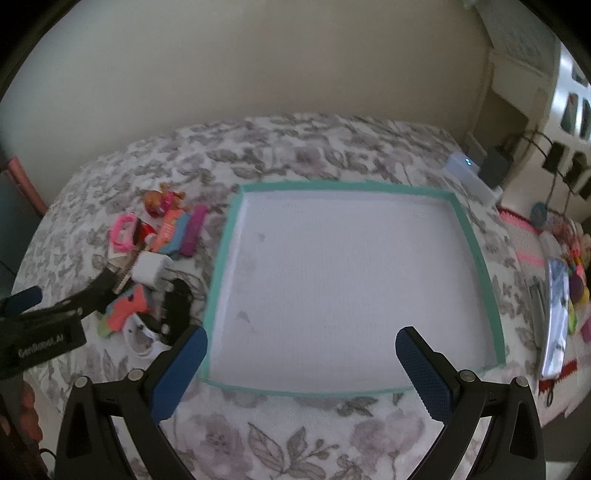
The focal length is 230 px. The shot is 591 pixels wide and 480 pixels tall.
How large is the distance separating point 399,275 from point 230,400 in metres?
0.211

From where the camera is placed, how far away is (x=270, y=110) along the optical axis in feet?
1.522

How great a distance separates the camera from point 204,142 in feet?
1.335

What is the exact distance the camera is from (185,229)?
0.878 feet

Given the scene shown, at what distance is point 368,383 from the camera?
0.574 ft

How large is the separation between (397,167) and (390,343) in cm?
27.2

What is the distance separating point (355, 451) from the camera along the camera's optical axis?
0.467ft

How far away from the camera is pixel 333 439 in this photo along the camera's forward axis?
151mm

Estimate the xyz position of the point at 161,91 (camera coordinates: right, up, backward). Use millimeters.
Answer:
(-371, 455, -397)

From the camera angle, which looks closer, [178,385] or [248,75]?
[178,385]

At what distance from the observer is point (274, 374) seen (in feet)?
0.607

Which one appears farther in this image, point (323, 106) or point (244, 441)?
point (323, 106)

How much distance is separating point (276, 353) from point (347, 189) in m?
0.206

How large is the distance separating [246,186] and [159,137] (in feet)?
1.475

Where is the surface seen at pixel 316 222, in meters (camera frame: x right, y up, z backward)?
(0.020, 0.045, -0.268)

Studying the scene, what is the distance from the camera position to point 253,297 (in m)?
0.225

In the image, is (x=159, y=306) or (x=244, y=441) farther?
(x=159, y=306)

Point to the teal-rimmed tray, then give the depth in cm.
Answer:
(480, 259), 20.2 cm
